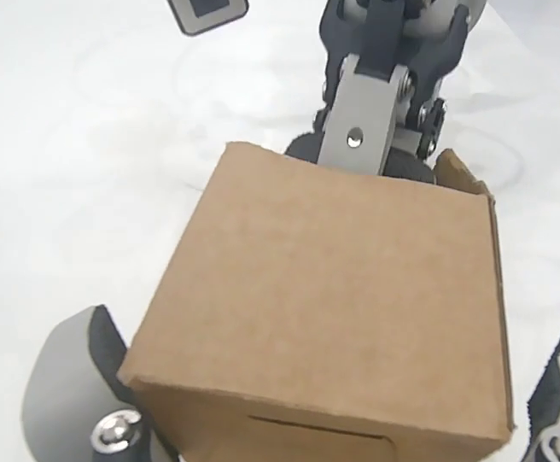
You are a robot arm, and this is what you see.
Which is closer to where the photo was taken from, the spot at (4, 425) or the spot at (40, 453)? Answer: The spot at (40, 453).
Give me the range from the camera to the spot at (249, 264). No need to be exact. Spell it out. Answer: Ten centimetres.
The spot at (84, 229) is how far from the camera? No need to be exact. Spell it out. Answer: Twenty-two centimetres.
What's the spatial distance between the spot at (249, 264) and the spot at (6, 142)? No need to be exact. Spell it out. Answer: Twenty-three centimetres.
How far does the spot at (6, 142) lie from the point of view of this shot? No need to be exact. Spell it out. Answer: Twenty-seven centimetres.
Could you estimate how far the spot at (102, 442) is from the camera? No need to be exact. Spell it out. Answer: Seven centimetres.
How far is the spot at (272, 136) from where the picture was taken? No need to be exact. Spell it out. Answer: Twenty-eight centimetres.
